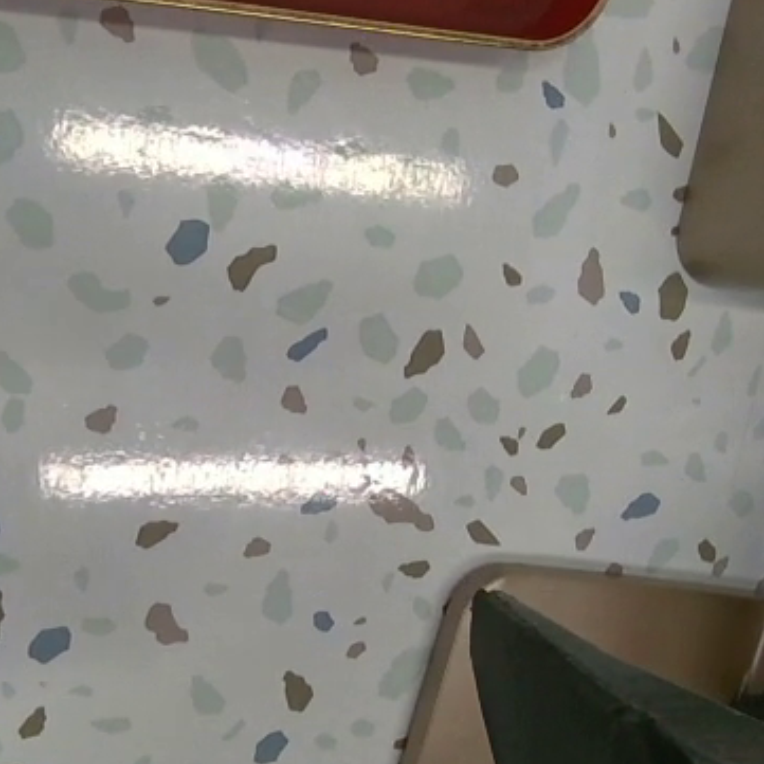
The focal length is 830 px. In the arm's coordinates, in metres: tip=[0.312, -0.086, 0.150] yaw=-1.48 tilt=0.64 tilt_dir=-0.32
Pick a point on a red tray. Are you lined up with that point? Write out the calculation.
Red tray: pixel (525, 1)
Where the gripper would land if lowered straight down: (125, 438)
Error right in the image ≈ 0.137 m
Error up in the image ≈ 0.143 m
Image right, in the arm's axes = (cos(yaw), sin(yaw)) = (cos(-1.48), sin(-1.48)) = (0.091, -0.996)
Image up, in the arm's axes = (-sin(yaw), cos(yaw)) = (0.996, 0.091)
Move = error right × image right + error up × image up = 0.137 × (0.091, -0.996) + 0.143 × (0.996, 0.091) = (0.155, -0.123) m
Goal = tip + move = (0.312, -0.086) + (0.155, -0.123) = (0.467, -0.209) m
Distance to move = √(0.155² + (-0.123)²) = 0.198 m
Lined up (within 0.02 m)? 0.198 ≥ 0.02, so no
